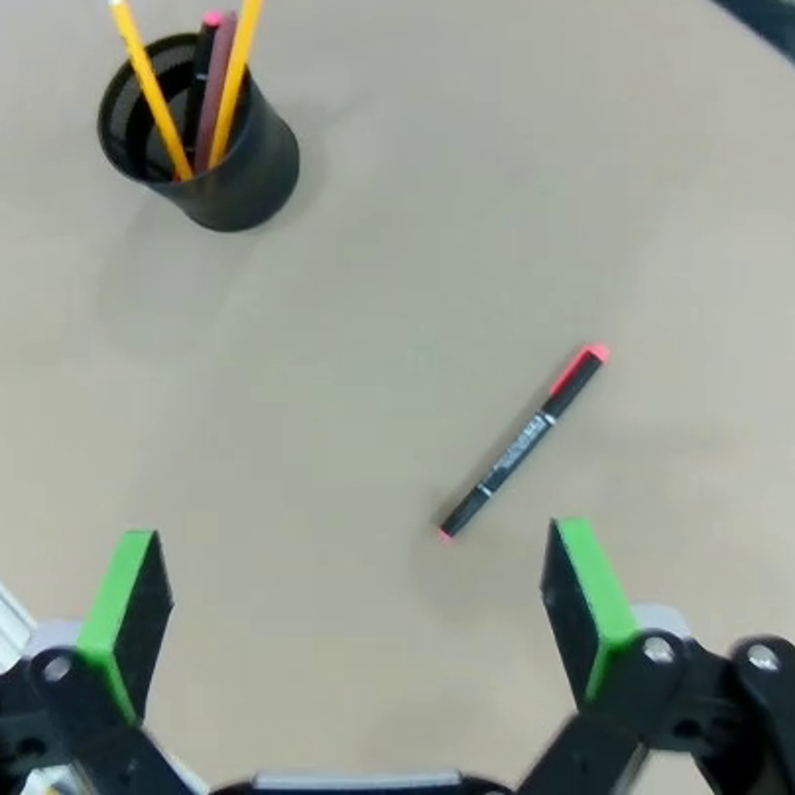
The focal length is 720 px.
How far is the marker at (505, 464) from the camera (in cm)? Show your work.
True size ≈ 13.7 cm
Endpoints: (445, 539), (602, 345)
Size in pixels = √((602 - 445)² + (539 - 345)²) = 250 px
Distance = focal length · true size / size in pixels = 720 · 13.7 / 250 = 39.5 cm
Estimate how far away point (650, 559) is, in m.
0.37
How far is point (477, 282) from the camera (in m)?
0.40
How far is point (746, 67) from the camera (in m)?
0.38
